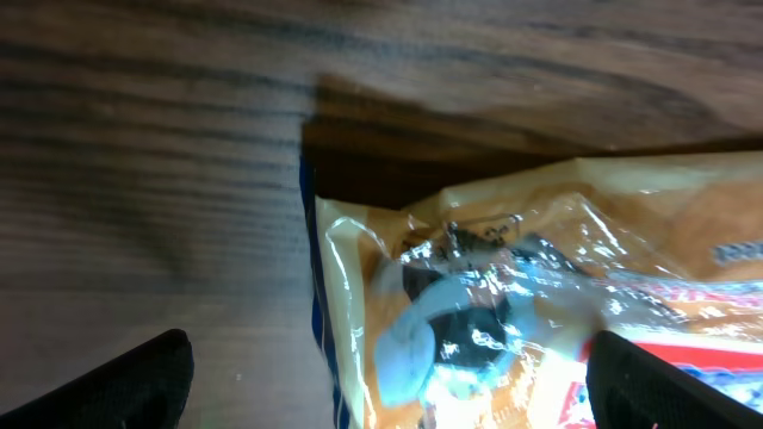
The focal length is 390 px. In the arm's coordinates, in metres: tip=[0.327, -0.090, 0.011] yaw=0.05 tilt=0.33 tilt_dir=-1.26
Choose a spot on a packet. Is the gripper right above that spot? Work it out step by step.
Packet: pixel (472, 281)
Spot straight below the gripper: (379, 352)
Gap right in the picture ≈ 0.021 m
Gap up in the picture ≈ 0.020 m
Picture right, in the arm's axes = (cos(yaw), sin(yaw)) = (cos(0.05), sin(0.05)) = (0.999, 0.050)
Picture up, in the arm's axes = (-sin(yaw), cos(yaw)) = (-0.050, 0.999)
Move = gap right × picture right + gap up × picture up = 0.021 × (0.999, 0.050) + 0.020 × (-0.050, 0.999) = (0.020, 0.021) m
New position = tip + move = (0.327, -0.090) + (0.020, 0.021) = (0.347, -0.069) m
Distance to move = √(0.020² + 0.021²) = 0.029 m
Lined up (within 0.02 m)? 0.029 ≥ 0.02, so no
